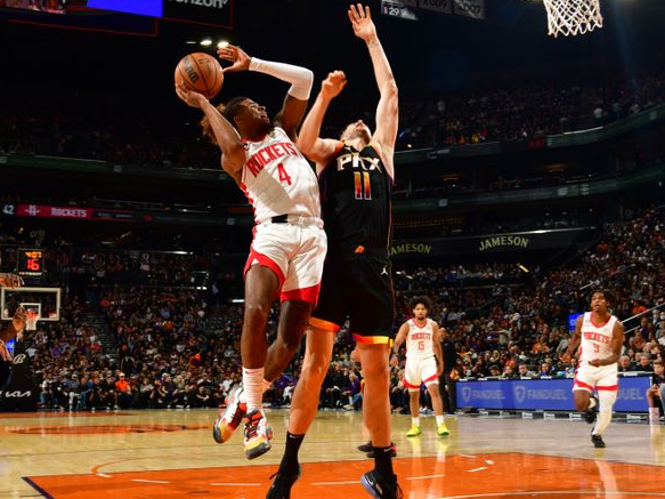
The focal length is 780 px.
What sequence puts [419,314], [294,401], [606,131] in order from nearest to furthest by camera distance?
[294,401], [419,314], [606,131]

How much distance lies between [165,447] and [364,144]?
6743mm

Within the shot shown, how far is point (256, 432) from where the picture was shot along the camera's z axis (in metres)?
4.37

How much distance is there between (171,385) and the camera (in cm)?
2526

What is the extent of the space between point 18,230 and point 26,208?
3.90 meters

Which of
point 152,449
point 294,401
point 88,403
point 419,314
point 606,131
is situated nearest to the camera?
point 294,401

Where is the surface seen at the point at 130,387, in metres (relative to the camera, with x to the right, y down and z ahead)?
(-6.57, 4.49, 25.13)

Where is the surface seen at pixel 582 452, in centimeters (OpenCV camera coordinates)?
(280, 228, 894)

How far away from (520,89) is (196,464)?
35.0m

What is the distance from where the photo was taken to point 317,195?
4848 millimetres

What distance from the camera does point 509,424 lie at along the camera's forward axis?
586 inches

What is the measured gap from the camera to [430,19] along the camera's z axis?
113 feet

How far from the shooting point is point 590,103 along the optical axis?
37.3m

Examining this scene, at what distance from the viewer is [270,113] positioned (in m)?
42.6

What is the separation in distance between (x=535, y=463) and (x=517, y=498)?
2470mm

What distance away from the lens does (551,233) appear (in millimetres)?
35867

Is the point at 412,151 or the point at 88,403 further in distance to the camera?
the point at 412,151

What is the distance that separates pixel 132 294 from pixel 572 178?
21.0 meters

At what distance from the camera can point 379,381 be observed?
15.9 feet

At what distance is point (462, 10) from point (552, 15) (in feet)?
50.6

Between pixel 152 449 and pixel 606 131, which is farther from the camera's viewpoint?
pixel 606 131

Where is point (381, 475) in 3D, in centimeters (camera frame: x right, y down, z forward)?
(29, 133, 463)

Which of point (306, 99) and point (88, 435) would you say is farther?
point (88, 435)
